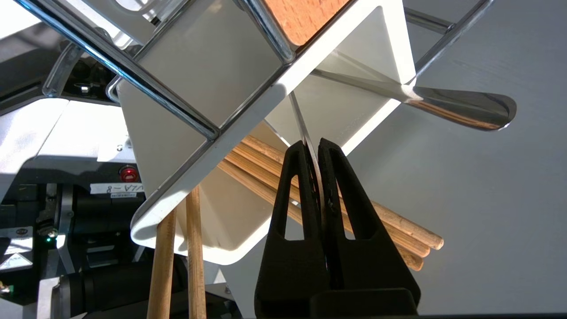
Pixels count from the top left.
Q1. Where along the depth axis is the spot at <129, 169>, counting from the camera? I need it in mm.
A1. 466

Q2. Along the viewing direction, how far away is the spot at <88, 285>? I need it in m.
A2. 0.380

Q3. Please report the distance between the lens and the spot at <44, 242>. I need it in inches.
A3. 20.7

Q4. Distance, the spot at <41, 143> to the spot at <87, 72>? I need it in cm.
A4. 11.9

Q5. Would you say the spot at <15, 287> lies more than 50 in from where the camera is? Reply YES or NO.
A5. NO

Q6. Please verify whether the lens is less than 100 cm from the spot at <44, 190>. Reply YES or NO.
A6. YES

